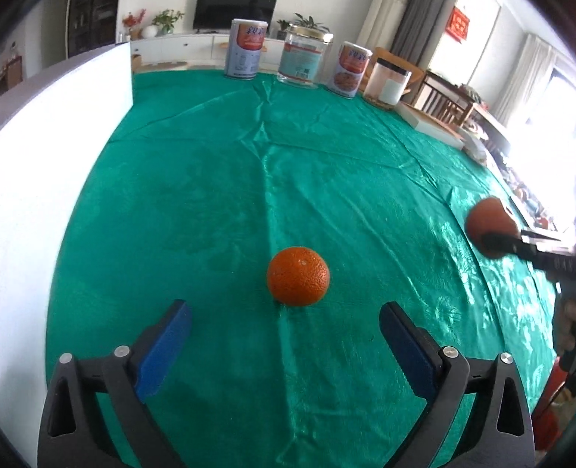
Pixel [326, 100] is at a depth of 36 cm.
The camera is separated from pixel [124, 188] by 15 cm.
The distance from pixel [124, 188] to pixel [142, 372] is 15 cm.
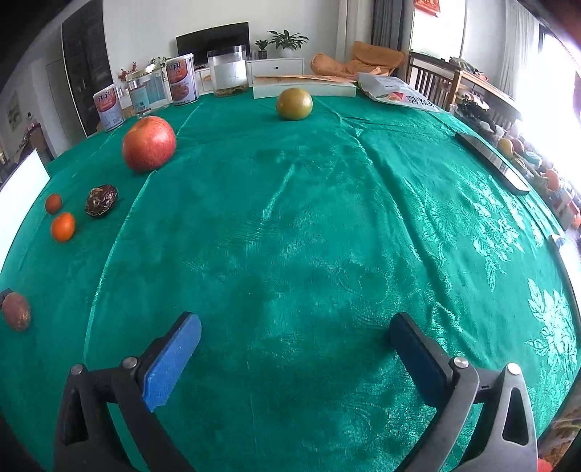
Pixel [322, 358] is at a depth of 10 cm.
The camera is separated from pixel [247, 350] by 10 cm.
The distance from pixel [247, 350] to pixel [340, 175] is 16 cm.
